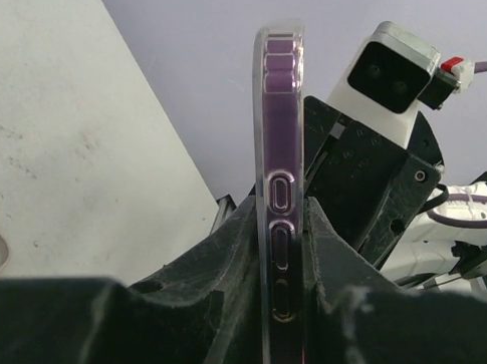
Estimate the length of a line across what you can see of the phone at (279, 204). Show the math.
Actual size ≈ 1.0 cm
Edges: (257, 204), (302, 204)
Size in the image = 302 - 257 = 45 px
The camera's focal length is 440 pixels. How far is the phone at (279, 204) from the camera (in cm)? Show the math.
Depth = focal length × actual size / size in the image = 440 × 1.0 / 45 = 9.8 cm
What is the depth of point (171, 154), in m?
0.684
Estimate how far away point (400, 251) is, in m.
0.531
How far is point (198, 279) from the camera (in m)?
0.077
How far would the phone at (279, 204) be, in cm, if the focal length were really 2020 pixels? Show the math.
Depth = focal length × actual size / size in the image = 2020 × 1.0 / 45 = 44.9 cm
